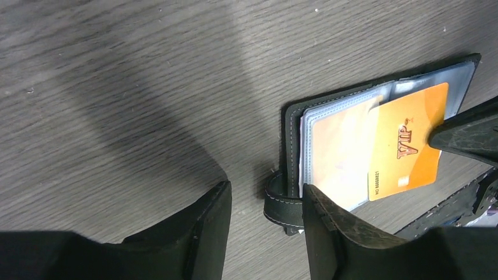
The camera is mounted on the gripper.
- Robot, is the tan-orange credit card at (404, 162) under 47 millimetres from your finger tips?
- No
